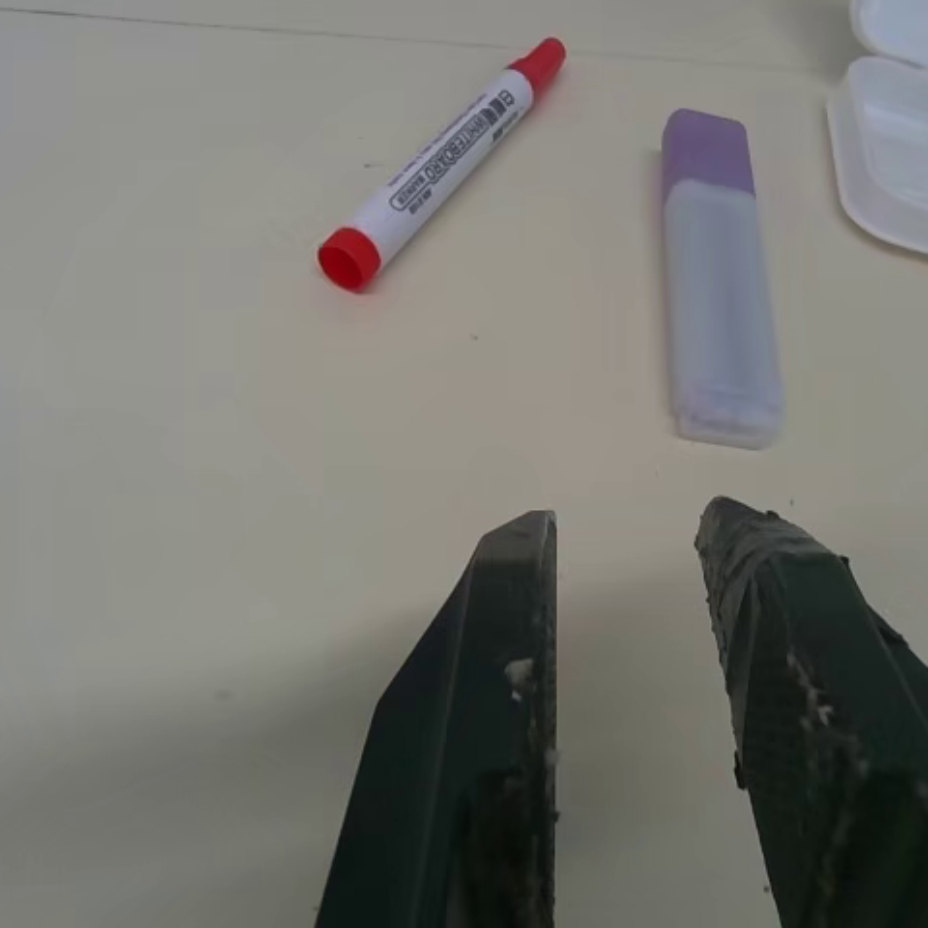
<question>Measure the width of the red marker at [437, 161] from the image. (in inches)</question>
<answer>0.5 inches</answer>
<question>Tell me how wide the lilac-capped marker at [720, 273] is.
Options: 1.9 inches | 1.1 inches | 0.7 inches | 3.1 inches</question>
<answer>1.1 inches</answer>
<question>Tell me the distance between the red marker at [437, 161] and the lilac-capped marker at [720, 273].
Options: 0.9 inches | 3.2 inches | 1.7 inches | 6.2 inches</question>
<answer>3.2 inches</answer>
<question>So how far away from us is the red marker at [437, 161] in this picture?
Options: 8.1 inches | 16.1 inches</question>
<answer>8.1 inches</answer>
